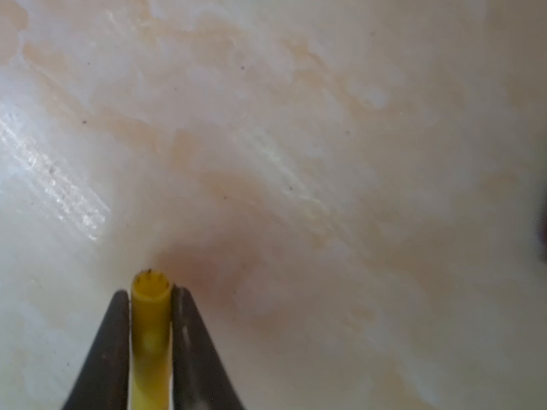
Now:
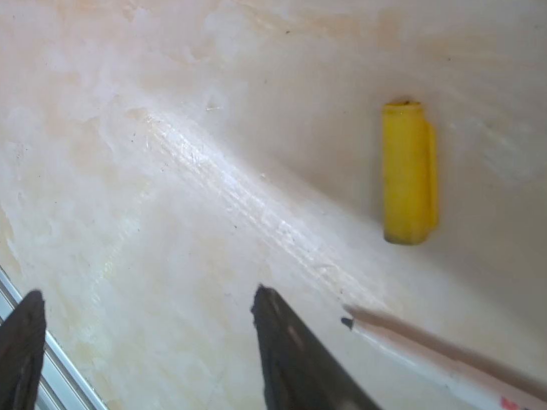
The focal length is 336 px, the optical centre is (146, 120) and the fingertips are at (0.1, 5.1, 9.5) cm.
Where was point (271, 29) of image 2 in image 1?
[67, 113]
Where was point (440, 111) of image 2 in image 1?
[210, 245]
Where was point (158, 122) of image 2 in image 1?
out of view
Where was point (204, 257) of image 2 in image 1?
out of view
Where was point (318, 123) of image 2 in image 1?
[100, 233]
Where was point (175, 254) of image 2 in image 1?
out of view
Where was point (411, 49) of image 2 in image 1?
[197, 178]
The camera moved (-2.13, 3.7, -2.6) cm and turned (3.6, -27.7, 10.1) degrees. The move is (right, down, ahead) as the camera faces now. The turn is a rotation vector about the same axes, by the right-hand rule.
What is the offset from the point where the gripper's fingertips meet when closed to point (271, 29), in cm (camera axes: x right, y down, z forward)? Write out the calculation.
Same point in image 1: (67, 113)
Lens distortion: small
Without the rotation = (67, 113) rotated by (-3.6, 27.7, -10.1) degrees = (234, 134)
Disparity in y = 134 - 29 = 105 px
Pixels from centre = 134 - 120 = 14 px
Depth = (focal length * move down - pixels from centre * move ahead) / disparity = (336 * 3.7 - 14 * (-2.6)) / 105 = (1243.2 - (-36.4)) / 105 = 1279.6 / 105 = 12.2 cm
Right of the camera ≈ 4.5 cm
Down from the camera ≈ -3.1 cm
Offset = (right, down, depth) - fingertips = (4.5, -3.1, 12.2) - (0.1, 5.1, 9.5) = (4.4, -8.2, 2.7) cm
Between the fingers? no
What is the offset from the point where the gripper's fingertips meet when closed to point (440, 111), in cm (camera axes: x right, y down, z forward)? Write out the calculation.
Same point in image 1: (210, 245)
Lens distortion: small
Without the rotation = (210, 245) rotated by (-3.6, 27.7, -10.1) degrees = (452, 275)
Disparity in y = 275 - 111 = 164 px
Pixels from centre = 275 - 120 = 155 px
Depth = (focal length * move down - pixels from centre * move ahead) / disparity = (336 * 3.7 - 155 * (-2.6)) / 164 = (1243.2 - (-403)) / 164 = 1646.2 / 164 = 10.0 cm
Right of the camera = (x - centre x) * depth / focal length = (440 - 146) * 10.0 / 336 = 8.8 cm
Down from the camera = (y - centre y) * depth / focal length = (111 - 120) * 10.0 / 336 = -0.3 cm
Offset = (right, down, depth) - fingertips = (8.8, -0.3, 10.0) - (0.1, 5.1, 9.5) = (8.7, -5.4, 0.5) cm
Between the fingers? no
